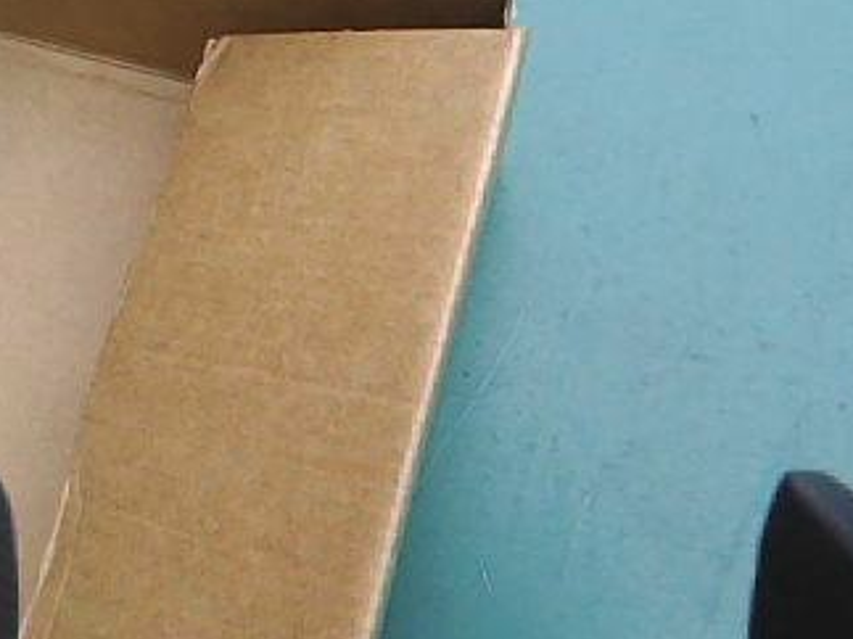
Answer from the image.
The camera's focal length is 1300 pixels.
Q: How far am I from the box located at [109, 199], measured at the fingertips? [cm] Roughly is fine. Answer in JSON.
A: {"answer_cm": 29}
